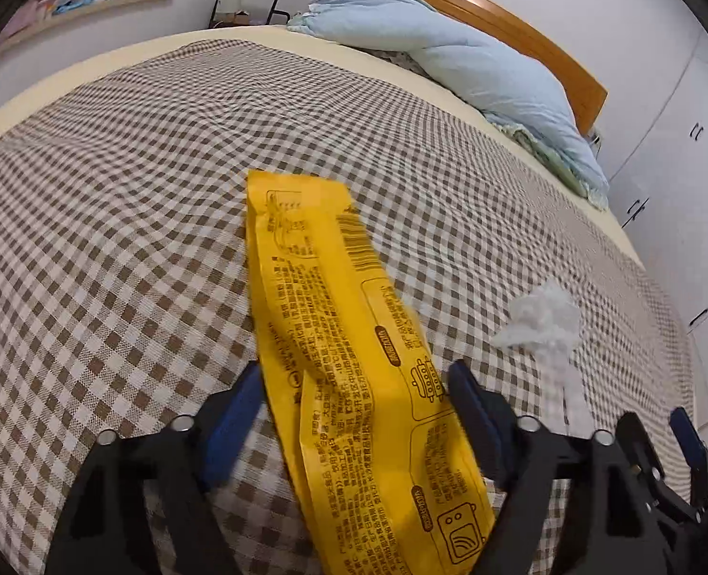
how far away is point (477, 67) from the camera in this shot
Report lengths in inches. Approx. 27.2in.
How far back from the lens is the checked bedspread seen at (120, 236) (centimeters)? Approx. 10.9cm.
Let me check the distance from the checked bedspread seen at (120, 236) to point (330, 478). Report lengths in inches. Approx. 5.5in.
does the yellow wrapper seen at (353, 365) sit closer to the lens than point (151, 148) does Yes.
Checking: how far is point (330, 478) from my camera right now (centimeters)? Approx. 7.4cm.
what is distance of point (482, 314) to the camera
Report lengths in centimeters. Approx. 17.1cm.
